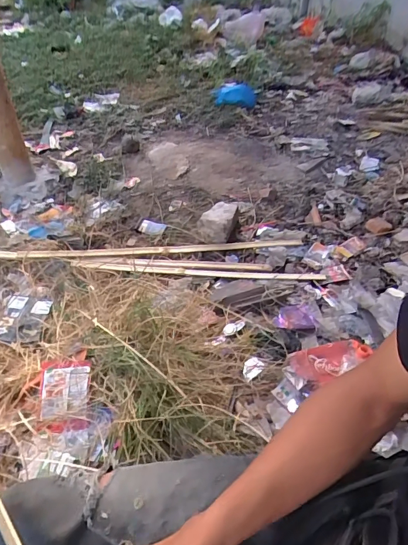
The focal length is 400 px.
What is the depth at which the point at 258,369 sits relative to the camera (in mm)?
954

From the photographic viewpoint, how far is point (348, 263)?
128.3 centimetres

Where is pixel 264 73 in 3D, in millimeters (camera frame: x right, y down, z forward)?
(320, -1047, 2123)

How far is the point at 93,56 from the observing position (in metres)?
2.216

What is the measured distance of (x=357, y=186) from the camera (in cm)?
153.8

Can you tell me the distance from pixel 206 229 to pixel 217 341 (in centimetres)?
41.7

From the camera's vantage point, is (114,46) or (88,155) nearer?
(88,155)

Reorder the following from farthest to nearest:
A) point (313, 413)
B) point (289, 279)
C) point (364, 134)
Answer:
1. point (364, 134)
2. point (289, 279)
3. point (313, 413)

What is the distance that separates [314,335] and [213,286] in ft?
1.049

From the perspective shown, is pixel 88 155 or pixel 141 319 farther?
pixel 88 155

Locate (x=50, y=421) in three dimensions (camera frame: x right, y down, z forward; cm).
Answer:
(-32.0, 30.9, 83.5)

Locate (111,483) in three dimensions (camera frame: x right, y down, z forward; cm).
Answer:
(-12.2, 27.9, 53.3)

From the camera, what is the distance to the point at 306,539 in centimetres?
41.8

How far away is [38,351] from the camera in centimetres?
97.0

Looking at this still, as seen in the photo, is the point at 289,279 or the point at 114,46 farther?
the point at 114,46

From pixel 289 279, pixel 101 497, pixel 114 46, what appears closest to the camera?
pixel 101 497

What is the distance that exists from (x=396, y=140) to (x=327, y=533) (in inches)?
68.85

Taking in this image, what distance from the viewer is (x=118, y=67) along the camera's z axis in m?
2.097

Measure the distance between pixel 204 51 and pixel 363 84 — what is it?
871 mm

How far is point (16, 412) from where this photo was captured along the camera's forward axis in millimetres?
832

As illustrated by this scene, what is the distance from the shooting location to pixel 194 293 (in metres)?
1.156

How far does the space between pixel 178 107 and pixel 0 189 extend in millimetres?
875

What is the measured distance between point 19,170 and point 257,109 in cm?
111.6
